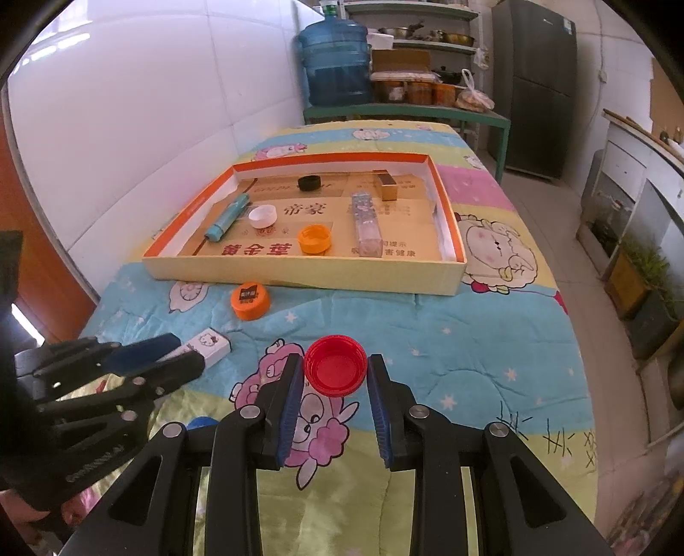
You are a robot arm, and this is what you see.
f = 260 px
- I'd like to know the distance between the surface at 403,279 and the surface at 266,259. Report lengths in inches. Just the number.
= 4.0
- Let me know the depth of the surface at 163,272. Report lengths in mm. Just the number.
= 226
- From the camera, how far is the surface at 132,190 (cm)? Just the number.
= 27.6
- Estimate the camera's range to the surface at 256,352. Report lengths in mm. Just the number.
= 173
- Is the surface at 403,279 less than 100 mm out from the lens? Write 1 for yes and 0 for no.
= 0
